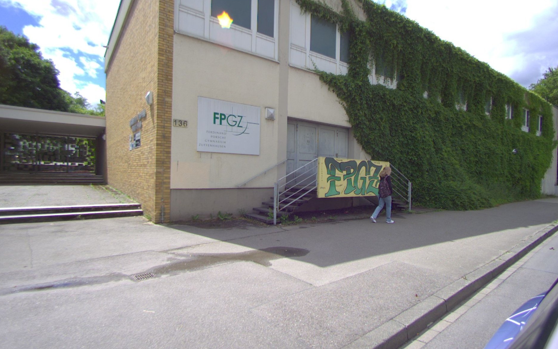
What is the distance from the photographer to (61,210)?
7.88m

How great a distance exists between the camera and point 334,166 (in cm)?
891

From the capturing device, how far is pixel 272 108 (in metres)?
9.43

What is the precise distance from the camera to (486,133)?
1847 cm

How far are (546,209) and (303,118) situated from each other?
517 inches

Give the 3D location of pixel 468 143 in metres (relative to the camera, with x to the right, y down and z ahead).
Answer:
(10.49, -1.63, 16.43)

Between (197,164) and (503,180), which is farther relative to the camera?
(503,180)

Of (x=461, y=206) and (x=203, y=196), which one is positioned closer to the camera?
(x=203, y=196)

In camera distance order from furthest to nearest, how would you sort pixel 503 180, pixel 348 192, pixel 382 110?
pixel 503 180
pixel 382 110
pixel 348 192

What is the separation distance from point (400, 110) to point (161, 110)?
1016 cm

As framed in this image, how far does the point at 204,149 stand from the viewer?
26.9 feet

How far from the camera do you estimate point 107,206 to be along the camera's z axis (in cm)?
850

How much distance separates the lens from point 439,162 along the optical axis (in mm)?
14314

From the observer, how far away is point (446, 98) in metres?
16.1

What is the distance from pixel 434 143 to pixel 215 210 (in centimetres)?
1135

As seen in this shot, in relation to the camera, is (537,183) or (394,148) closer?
(394,148)

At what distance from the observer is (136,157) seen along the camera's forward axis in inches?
384

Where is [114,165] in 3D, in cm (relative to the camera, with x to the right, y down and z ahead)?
(-798, -43, 1436)

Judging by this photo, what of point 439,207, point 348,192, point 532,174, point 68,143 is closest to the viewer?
point 348,192

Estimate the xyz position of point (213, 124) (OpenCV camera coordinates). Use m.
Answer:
(-1.84, -1.34, 8.33)

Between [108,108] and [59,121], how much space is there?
287 cm

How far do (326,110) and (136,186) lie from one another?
7064mm

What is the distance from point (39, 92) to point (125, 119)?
23.4m
